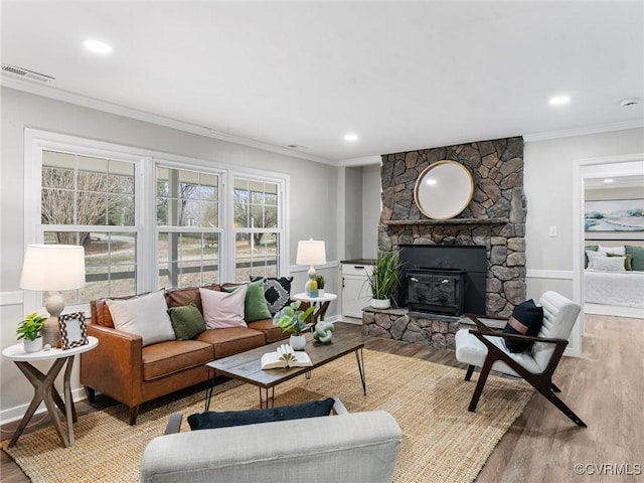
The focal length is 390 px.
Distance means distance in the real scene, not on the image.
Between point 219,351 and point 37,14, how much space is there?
2542 mm

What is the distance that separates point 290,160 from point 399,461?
13.3 feet

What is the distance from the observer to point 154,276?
384 cm

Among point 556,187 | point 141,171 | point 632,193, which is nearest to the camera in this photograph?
point 141,171

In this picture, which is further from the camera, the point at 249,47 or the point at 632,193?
the point at 632,193

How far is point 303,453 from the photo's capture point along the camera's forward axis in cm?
96

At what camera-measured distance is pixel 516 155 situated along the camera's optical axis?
183 inches

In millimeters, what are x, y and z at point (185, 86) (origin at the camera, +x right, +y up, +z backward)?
(-1066, 1215, -3059)

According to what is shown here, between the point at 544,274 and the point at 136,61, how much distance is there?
4.55m

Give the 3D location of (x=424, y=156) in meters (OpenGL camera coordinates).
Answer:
(1.39, 1.16, -5.32)

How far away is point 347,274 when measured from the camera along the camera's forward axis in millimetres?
6074

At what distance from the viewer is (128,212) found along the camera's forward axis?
3.71 metres

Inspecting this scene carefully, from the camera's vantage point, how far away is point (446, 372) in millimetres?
3812

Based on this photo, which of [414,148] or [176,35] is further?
[414,148]

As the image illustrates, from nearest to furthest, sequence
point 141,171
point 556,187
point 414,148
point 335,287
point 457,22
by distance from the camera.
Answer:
1. point 457,22
2. point 141,171
3. point 556,187
4. point 414,148
5. point 335,287

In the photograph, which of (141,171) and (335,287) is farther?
(335,287)

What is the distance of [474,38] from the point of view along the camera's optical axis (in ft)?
7.60

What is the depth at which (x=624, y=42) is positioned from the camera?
2355 mm

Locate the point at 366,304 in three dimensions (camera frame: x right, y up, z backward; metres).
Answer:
(0.67, -0.94, -5.83)

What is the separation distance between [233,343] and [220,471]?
8.43ft

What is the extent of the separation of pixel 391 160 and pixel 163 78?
347 centimetres

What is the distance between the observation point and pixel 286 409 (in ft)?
3.97

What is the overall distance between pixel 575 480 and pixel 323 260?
309 cm
